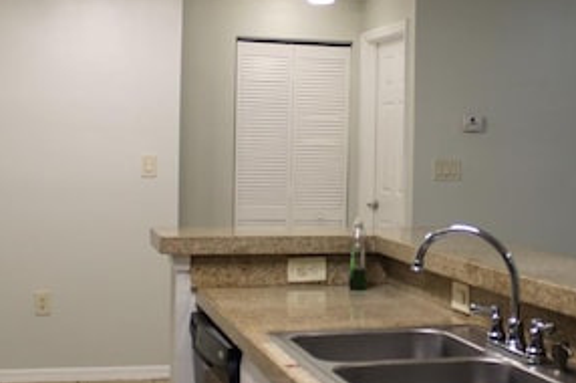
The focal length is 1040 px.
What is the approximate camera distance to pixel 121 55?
564 centimetres

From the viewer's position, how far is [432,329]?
2519mm

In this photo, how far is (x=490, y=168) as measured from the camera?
612 cm

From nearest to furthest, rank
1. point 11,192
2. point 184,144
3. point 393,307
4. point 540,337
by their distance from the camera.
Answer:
point 540,337, point 393,307, point 11,192, point 184,144

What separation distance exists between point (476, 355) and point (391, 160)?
424 cm

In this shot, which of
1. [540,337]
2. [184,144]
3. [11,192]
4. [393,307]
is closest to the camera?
[540,337]

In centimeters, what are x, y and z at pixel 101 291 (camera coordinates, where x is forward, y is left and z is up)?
(571, 100, -54)

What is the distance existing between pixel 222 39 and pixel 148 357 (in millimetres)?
2136

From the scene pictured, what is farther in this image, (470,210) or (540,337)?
(470,210)

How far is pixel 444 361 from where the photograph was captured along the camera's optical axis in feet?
7.29

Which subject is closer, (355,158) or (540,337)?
(540,337)

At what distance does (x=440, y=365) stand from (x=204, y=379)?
37.4 inches

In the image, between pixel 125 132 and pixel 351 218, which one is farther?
pixel 351 218

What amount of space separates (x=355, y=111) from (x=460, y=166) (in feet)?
3.72

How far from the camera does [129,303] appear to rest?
575 cm

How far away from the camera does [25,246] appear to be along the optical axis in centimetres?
564

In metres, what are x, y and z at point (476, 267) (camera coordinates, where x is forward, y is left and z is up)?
(2.41, -0.44, -0.18)

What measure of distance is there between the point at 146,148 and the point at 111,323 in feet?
3.19

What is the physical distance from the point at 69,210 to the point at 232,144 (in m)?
1.41

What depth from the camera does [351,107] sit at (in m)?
6.98

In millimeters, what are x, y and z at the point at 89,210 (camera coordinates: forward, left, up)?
(5672, 1062, -101)

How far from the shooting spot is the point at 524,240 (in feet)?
20.4

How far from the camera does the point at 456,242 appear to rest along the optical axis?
122 inches
